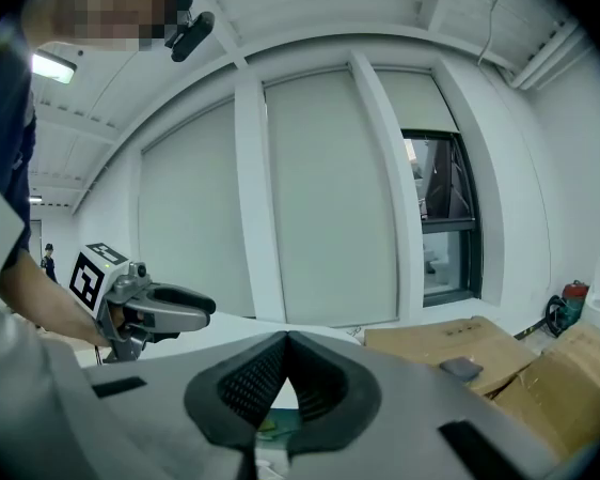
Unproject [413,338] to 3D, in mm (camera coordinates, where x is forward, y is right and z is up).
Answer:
(615, 557, -466)

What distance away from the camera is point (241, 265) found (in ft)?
3.878

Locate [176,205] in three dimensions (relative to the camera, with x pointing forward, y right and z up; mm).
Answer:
(1289, -1169, 339)

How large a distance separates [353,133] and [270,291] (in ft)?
4.175

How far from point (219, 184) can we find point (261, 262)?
2.469 feet

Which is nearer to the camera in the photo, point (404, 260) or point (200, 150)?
point (404, 260)

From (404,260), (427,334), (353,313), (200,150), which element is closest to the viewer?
(427,334)

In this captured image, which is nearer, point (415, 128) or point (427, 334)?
point (427, 334)

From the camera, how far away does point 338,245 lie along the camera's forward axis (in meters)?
1.083

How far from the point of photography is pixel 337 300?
109.2 centimetres

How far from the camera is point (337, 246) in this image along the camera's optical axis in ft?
3.559

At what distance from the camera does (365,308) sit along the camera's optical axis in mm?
1061

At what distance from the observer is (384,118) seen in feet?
2.767

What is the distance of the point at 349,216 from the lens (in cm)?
106.8

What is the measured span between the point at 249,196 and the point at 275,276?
1.848ft

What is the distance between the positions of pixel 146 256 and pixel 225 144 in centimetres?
149.2

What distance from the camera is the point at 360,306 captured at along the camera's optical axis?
1.066m

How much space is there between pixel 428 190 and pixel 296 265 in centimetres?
131.8

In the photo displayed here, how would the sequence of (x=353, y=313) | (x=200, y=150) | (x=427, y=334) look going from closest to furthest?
1. (x=427, y=334)
2. (x=353, y=313)
3. (x=200, y=150)

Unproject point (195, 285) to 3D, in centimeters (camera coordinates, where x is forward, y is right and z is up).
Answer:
(126.3, -94.1, -41.1)

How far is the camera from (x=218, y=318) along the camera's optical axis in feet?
3.403

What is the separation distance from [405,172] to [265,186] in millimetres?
870

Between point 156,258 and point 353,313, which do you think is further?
point 156,258
